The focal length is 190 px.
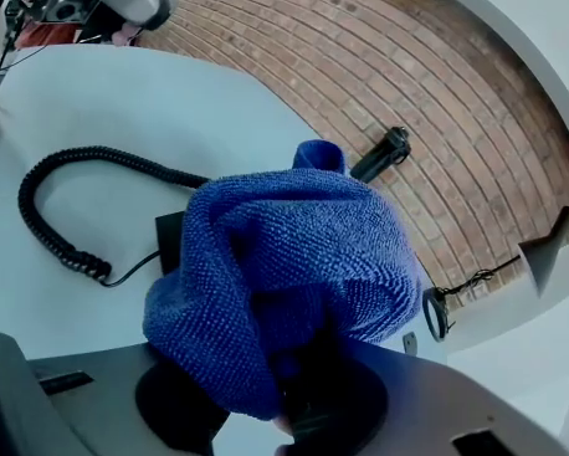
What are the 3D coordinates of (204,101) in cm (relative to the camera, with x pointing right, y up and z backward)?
(-16.4, 26.9, -32.9)

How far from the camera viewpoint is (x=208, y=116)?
30.4 centimetres

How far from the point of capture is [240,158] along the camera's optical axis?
286mm

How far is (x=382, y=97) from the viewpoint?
49.6cm

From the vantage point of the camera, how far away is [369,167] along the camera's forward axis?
1.770 ft

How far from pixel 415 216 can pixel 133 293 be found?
2.353ft

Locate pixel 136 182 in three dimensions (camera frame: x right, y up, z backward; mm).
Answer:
(-151, 48, -156)

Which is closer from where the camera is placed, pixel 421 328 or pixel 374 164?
pixel 421 328

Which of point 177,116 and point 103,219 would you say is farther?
point 177,116

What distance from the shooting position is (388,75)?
458mm

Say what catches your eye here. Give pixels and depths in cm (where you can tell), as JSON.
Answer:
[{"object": "dark telephone", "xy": [170, 242]}, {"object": "brick wall", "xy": [368, 49]}, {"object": "pale table", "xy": [121, 111], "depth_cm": 19.1}, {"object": "bunched blue cloth", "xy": [287, 272], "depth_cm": 6.7}, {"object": "black coiled cord", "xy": [37, 226]}]

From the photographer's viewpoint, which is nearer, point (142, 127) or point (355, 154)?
point (142, 127)

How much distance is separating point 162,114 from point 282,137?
0.928 ft

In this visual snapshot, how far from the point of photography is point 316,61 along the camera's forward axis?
0.55 metres

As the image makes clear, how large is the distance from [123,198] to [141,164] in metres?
0.04

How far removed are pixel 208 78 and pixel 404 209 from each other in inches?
28.42

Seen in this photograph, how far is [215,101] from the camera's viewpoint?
1.168 feet

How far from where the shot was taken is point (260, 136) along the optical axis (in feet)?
1.22
